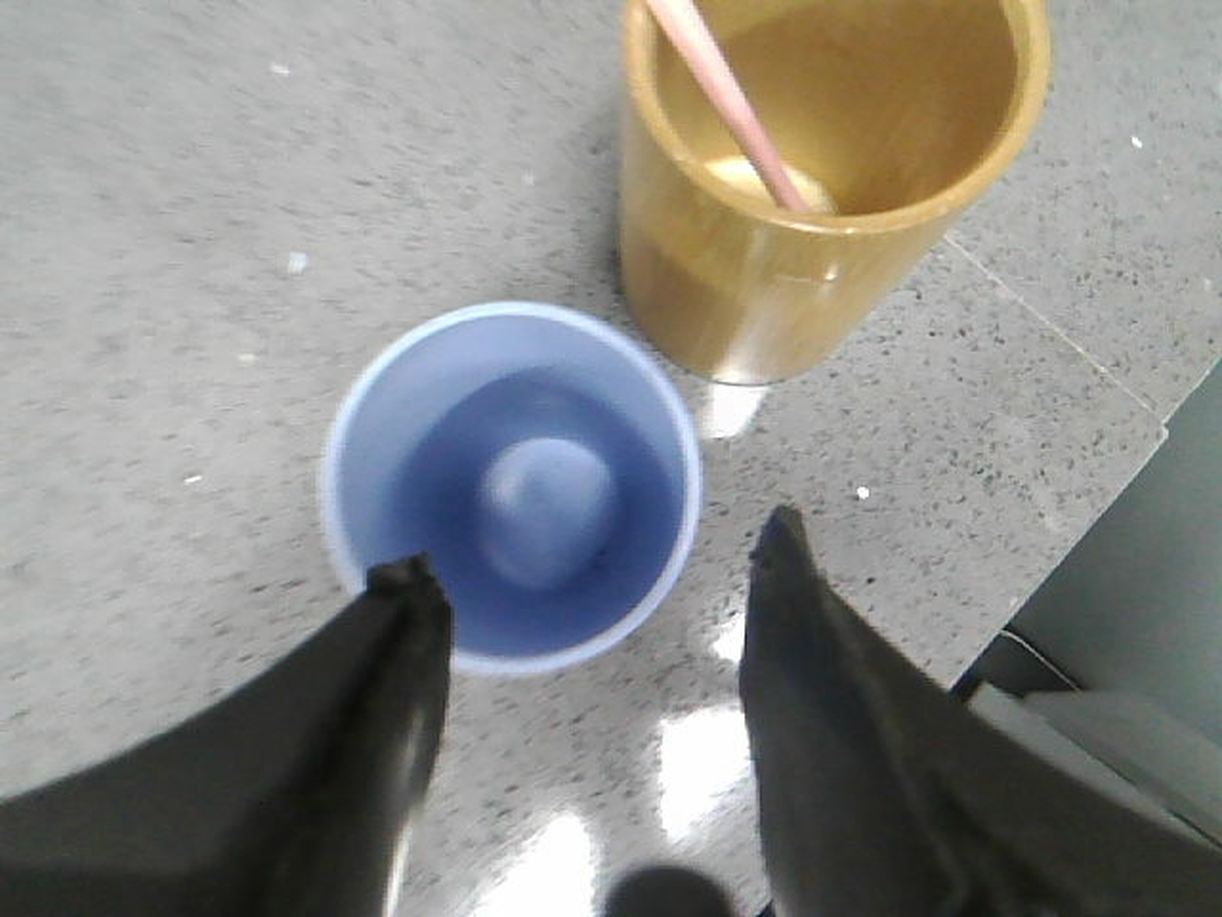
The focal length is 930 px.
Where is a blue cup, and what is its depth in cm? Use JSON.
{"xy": [516, 444], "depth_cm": 29.7}
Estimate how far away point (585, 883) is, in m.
0.276
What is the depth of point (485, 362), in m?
0.226
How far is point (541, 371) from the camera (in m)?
0.241
